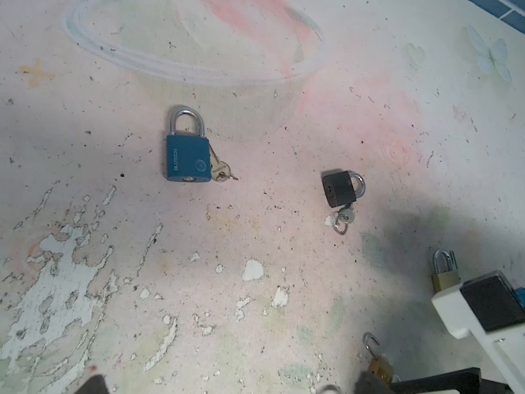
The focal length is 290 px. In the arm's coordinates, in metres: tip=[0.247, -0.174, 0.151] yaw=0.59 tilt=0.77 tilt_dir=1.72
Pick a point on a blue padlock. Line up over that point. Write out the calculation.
Blue padlock: at (189, 154)
Spot straight below the gripper: (154, 330)
Offset right in the picture ~ 0.020 m
Offset up in the picture ~ 0.132 m
Picture right, in the arm's axes = (cos(yaw), sin(yaw)) = (cos(0.59), sin(0.59)) = (0.831, 0.556)
Picture up, in the arm's axes = (-sin(yaw), cos(yaw)) = (-0.556, 0.831)
Move = offset right * picture right + offset up * picture up = 0.020 * (0.831, 0.556) + 0.132 * (-0.556, 0.831) = (-0.057, 0.121) m
Target = tip + move = (0.247, -0.174) + (-0.057, 0.121) = (0.190, -0.053) m
Distance to move = sqrt((-0.057)**2 + 0.121**2) = 0.134 m
Lined up to begin with (within 0.02 m)? 0.134 >= 0.02, so no
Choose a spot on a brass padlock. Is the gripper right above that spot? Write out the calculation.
Brass padlock: at (445, 277)
Spot straight below the gripper: (154, 330)
Offset right in the picture ~ 0.323 m
Offset up in the picture ~ 0.039 m
Picture right, in the arm's axes = (cos(yaw), sin(yaw)) = (cos(0.59), sin(0.59)) = (0.831, 0.556)
Picture up, in the arm's axes = (-sin(yaw), cos(yaw)) = (-0.556, 0.831)
Move = offset right * picture right + offset up * picture up = 0.323 * (0.831, 0.556) + 0.039 * (-0.556, 0.831) = (0.247, 0.212) m
Target = tip + move = (0.247, -0.174) + (0.247, 0.212) = (0.494, 0.038) m
Distance to move = sqrt(0.247**2 + 0.212**2) = 0.326 m
Lined up (within 0.02 m)? 0.326 >= 0.02, so no
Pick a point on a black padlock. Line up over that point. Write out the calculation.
Black padlock: at (339, 188)
Spot straight below the gripper: (154, 330)
Offset right in the picture ~ 0.177 m
Offset up in the picture ~ 0.121 m
Picture right, in the arm's axes = (cos(yaw), sin(yaw)) = (cos(0.59), sin(0.59)) = (0.831, 0.556)
Picture up, in the arm's axes = (-sin(yaw), cos(yaw)) = (-0.556, 0.831)
Move = offset right * picture right + offset up * picture up = 0.177 * (0.831, 0.556) + 0.121 * (-0.556, 0.831) = (0.080, 0.199) m
Target = tip + move = (0.247, -0.174) + (0.080, 0.199) = (0.327, 0.025) m
Distance to move = sqrt(0.080**2 + 0.199**2) = 0.214 m
Lined up to begin with (within 0.02 m)? 0.214 >= 0.02, so no
